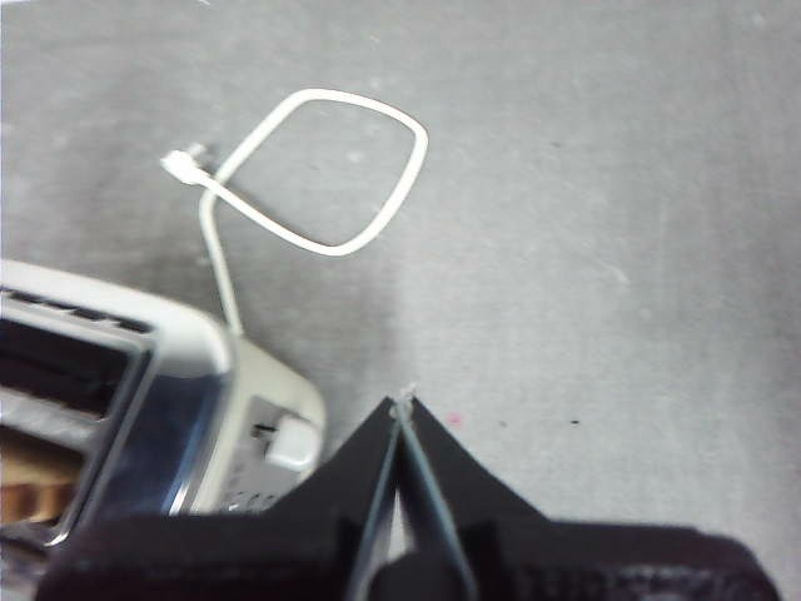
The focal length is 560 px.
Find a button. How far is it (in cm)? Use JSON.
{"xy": [292, 441], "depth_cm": 30.2}
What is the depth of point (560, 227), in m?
0.481
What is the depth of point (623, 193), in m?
0.482
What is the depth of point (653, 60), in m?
0.522
